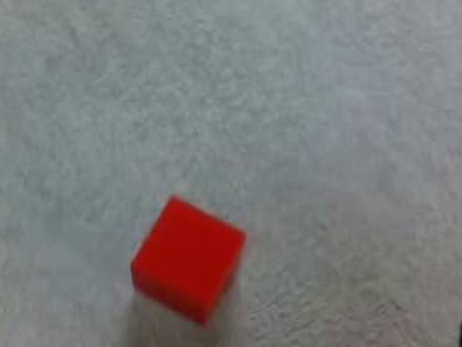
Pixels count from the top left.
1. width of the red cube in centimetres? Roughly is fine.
Around 4 centimeters
